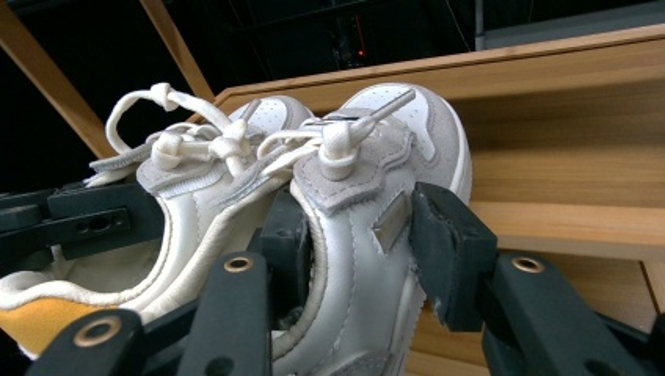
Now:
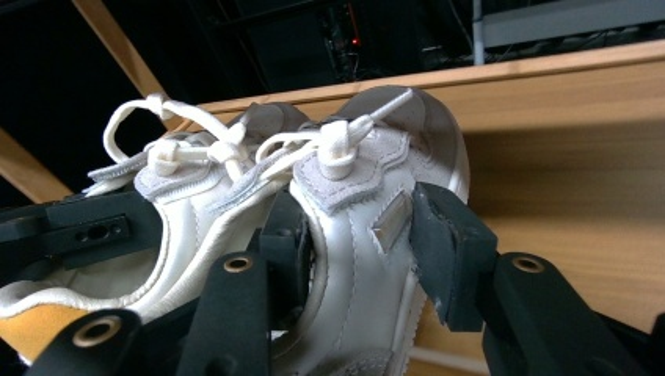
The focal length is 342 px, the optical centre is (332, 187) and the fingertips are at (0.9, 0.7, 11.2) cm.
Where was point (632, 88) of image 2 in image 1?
[608, 63]
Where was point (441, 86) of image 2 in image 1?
[446, 67]
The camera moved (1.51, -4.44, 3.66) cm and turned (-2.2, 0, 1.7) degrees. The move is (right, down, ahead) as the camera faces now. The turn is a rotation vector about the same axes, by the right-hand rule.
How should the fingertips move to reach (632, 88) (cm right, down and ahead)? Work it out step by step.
Match in image 1: (608, 63)
Lens distortion: small
Without the rotation = (608, 63) rotated by (2.2, 0, -1.7) degrees = (608, 40)
Disparity in y = 40 - 88 = -48 px
Pixels from centre = 40 - 187 = -147 px
Depth = (focal length * move down - pixels from centre * move ahead) / disparity = (342 * (-4.44) - (-147) * 3.66) / (-48) = (-1518.48 - (-538.02)) / (-48) = -980.46 / (-48) = 20.4 cm
Right of the camera ≈ 18.1 cm
Down from the camera ≈ -6.0 cm
Offset = (right, down, depth) - fingertips = (18.1, -6.0, 20.4) - (0.9, 0.7, 11.2) = (17.2, -6.7, 9.2) cm
Would closing now pinch that exact spot? no
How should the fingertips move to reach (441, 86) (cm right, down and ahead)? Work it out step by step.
Match in image 1: (446, 67)
Lens distortion: small
Without the rotation = (446, 67) rotated by (2.2, 0, -1.7) degrees = (444, 49)
Disparity in y = 49 - 86 = -37 px
Pixels from centre = 49 - 187 = -138 px
Depth = (focal length * move down - pixels from centre * move ahead) / disparity = (342 * (-4.44) - (-138) * 3.66) / (-37) = (-1518.48 - (-505.08)) / (-37) = -1013.4 / (-37) = 27.4 cm
Right of the camera = (x - centre x) * depth / focal length = (441 - 332) * 27.4 / 342 = 8.7 cm
Down from the camera = (y - centre y) * depth / focal length = (86 - 187) * 27.4 / 342 = -8.1 cm
Offset = (right, down, depth) - fingertips = (8.7, -8.1, 27.4) - (0.9, 0.7, 11.2) = (7.8, -8.8, 16.2) cm
Would closing now pinch that exact spot? no
